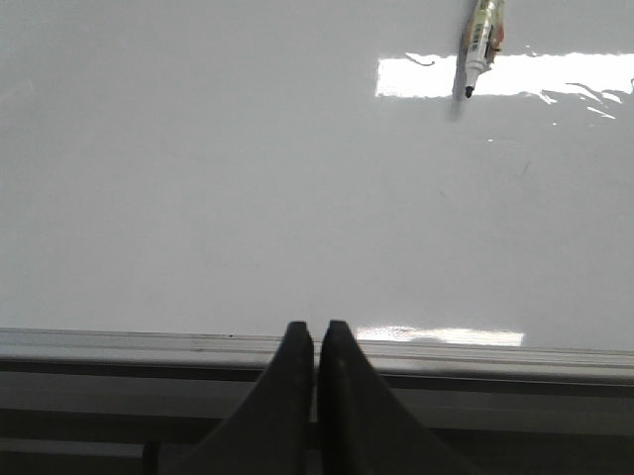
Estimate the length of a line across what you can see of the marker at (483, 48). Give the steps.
Actual span ≈ 2.7 cm
Edge pixels: (465, 48), (499, 49)
Span in pixels = sqrt((499 - 465)^2 + (49 - 48)^2) = 34 px
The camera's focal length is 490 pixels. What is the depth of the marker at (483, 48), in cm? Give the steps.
Depth = focal length * actual span / span in pixels = 490 * 2.7 / 34 = 38.9 cm
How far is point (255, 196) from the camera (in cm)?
34.8
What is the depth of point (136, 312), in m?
0.324
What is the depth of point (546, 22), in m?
0.391
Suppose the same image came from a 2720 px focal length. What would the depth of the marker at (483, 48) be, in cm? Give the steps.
Depth = focal length * actual span / span in pixels = 2720 * 2.7 / 34 = 216.0 cm
